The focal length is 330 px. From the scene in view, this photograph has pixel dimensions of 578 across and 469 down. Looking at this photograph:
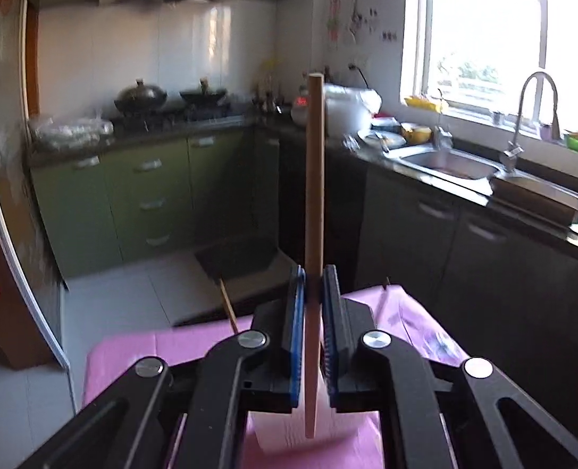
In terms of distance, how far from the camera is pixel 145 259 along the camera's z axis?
1.809 m

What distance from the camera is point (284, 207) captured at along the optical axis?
1766 millimetres

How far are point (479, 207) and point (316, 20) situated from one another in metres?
1.670

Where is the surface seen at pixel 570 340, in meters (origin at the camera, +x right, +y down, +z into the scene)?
(0.769, 0.331, 0.623)

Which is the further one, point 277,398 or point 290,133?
point 290,133

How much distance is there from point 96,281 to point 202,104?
1.239 metres

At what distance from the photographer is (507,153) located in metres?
0.991

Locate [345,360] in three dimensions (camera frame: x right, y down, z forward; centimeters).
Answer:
(1.5, 3.4, 8.3)

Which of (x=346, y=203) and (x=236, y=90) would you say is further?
(x=236, y=90)

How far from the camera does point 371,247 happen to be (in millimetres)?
1260

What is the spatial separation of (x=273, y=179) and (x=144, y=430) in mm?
1744

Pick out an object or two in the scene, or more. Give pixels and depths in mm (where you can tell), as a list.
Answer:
- chopstick [315,188]
- white holder [285,435]: 318 mm

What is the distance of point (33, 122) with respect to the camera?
1.221 m

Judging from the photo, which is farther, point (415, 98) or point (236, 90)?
point (236, 90)

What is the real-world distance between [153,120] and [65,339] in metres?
1.296

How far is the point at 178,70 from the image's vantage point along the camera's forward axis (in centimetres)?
188.4

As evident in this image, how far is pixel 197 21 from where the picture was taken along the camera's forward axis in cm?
179.7

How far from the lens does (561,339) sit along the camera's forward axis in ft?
2.131
